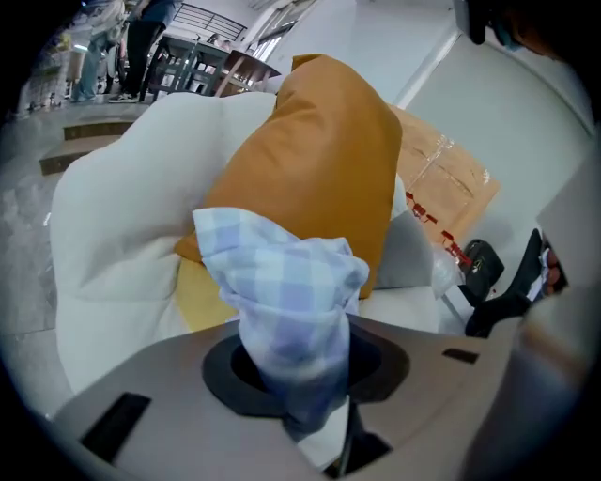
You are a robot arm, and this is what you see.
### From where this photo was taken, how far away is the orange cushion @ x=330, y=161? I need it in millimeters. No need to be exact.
157mm

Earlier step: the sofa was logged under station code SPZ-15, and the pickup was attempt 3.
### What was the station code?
SPZ-15

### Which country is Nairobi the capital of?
Kenya

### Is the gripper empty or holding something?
Holding something

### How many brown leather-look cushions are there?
One

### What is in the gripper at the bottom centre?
A checked cloth

